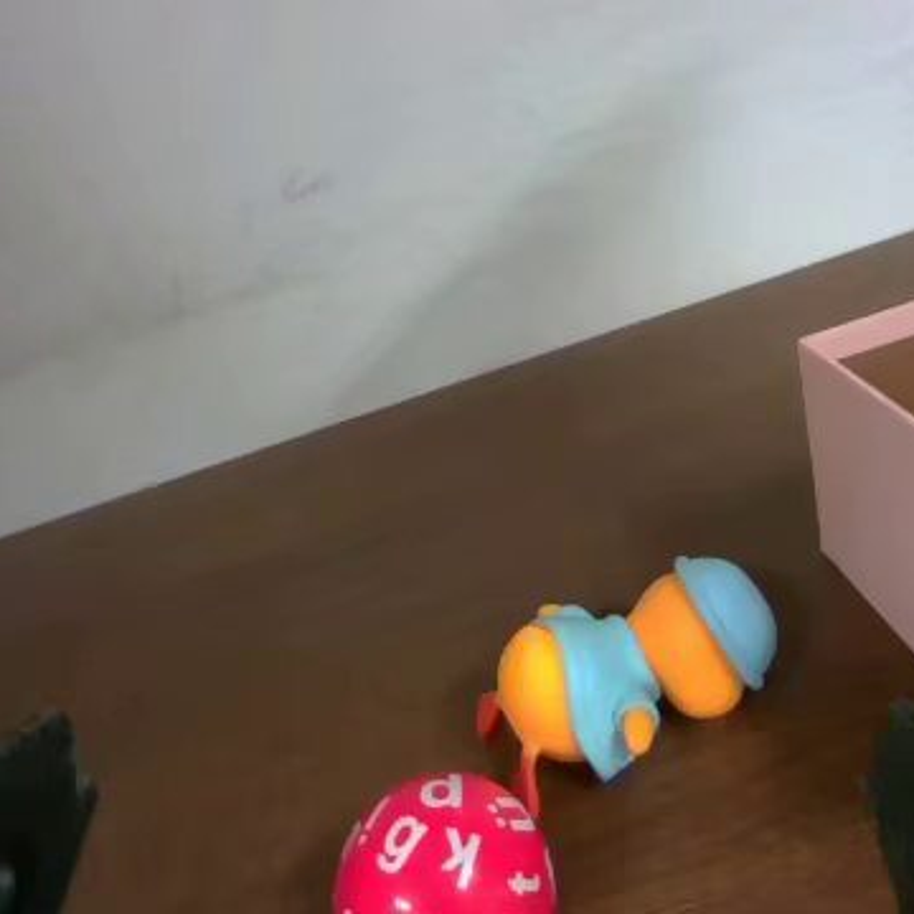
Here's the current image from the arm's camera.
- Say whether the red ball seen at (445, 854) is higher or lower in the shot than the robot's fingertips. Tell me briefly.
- The red ball seen at (445, 854) is lower in the shot.
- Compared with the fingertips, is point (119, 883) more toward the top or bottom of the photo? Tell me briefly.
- Point (119, 883) is closer to the bottom edge than the fingertips.
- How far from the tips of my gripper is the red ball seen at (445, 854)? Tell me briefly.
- 13.6 cm from the fingertips.
